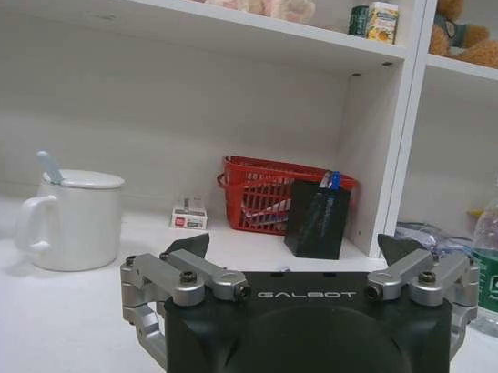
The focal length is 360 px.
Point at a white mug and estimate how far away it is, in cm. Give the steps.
Pixel: (69, 225)
Edges: (19, 215), (120, 225)
Size in the image = √((120 − 19)² + (225 − 215)²) = 101 px
Actual size ≈ 10.2 cm
Depth = focal length × actual size ÷ size in the image = 360 × 10.2 ÷ 101 = 36.4 cm
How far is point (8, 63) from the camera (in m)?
0.681
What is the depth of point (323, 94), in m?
0.794
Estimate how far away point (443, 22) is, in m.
0.728
